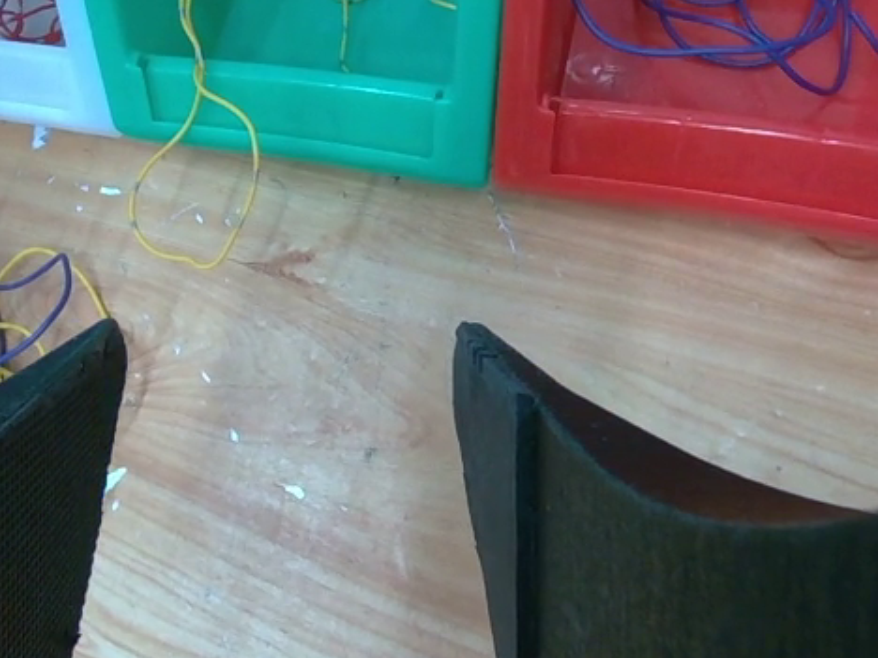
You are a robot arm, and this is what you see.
<question>Want to know: the red bin at (753, 162) or the green bin at (284, 102), nearer the gripper tips?</question>
<answer>The green bin.</answer>
